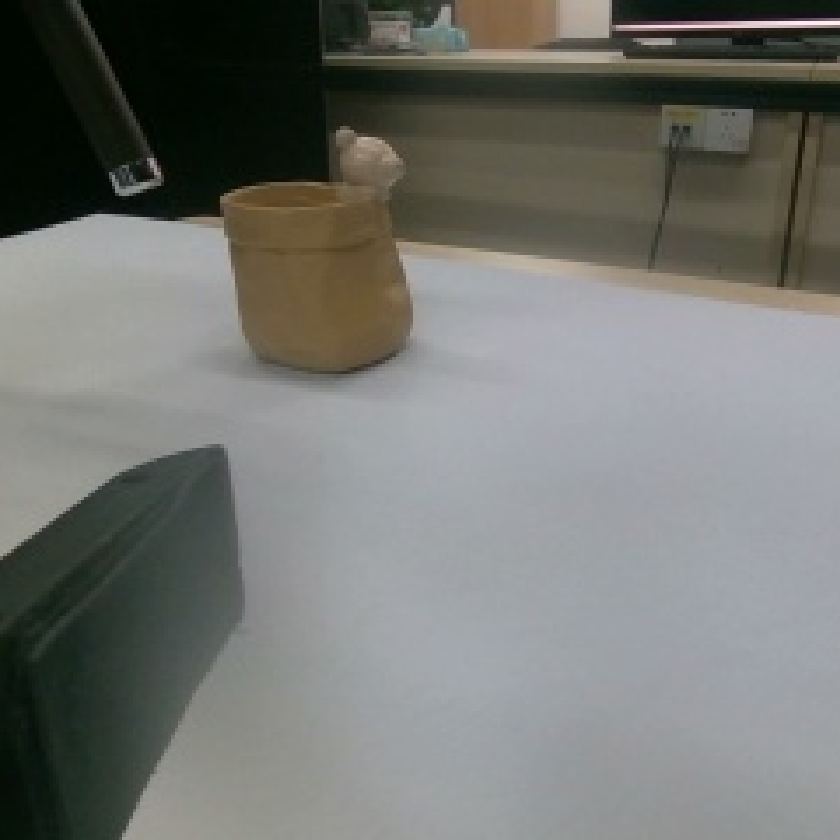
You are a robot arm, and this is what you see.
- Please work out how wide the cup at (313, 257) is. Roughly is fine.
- 8 centimetres.
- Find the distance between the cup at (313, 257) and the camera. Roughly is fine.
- 33 centimetres.
